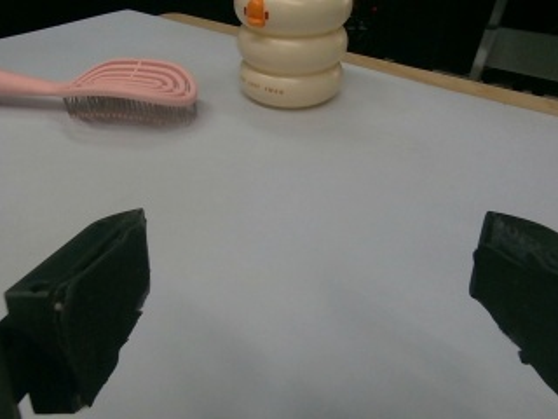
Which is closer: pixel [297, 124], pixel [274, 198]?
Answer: Between pixel [297, 124] and pixel [274, 198], the lens is nearest to pixel [274, 198].
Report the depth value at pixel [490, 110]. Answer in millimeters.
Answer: From where the picture was taken, pixel [490, 110] is about 362 millimetres away.
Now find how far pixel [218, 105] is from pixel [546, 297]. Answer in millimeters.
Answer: distance from pixel [546, 297] to pixel [218, 105] is roughly 329 millimetres
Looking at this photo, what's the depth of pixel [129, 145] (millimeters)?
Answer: In this image, the depth of pixel [129, 145] is roughly 301 millimetres.
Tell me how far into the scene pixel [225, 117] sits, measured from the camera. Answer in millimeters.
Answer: Pixel [225, 117] is at a depth of 341 millimetres.
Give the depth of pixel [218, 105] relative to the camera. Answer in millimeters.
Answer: From where the picture was taken, pixel [218, 105] is about 359 millimetres away.
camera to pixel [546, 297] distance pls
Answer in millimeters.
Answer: Pixel [546, 297] is at a depth of 70 millimetres.
